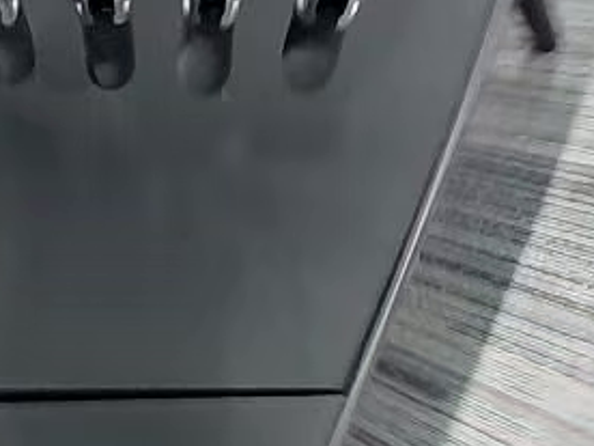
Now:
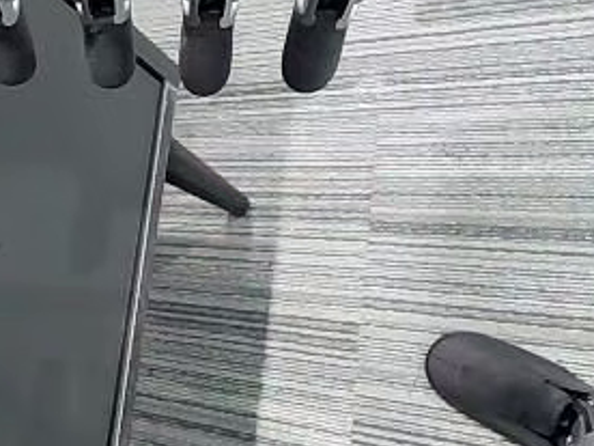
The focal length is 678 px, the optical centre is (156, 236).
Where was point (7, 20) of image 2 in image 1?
on the gripper
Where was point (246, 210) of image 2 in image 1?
[557, 45]
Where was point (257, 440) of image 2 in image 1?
[511, 285]
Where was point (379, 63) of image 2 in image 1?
out of view
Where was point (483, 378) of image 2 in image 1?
out of view
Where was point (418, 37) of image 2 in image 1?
out of view
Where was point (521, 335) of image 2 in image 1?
out of view
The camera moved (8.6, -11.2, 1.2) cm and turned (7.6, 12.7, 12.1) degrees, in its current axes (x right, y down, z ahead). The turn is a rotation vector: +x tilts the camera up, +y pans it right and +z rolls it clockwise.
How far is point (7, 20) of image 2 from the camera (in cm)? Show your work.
Match in image 1: it moves with the camera, so can't triangulate
Depth ≈ 12.1 cm
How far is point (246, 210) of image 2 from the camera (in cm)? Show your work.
Match in image 1: (557, 45)
Lens distortion: small
Without the rotation = (557, 45) rotated by (-7.6, -12.7, -12.1) degrees = (334, 96)
Disparity in y = 96 − 210 = -114 px
Pixels from centre = 96 − 236 = -140 px
Depth = (focal length × move down − pixels from centre × move ahead) / disparity = (678 × (-11.2) − (-140) × 1.2) / (-114) = (-7593.6 − (-168)) / (-114) = -7425.6 / (-114) = 65.1 cm
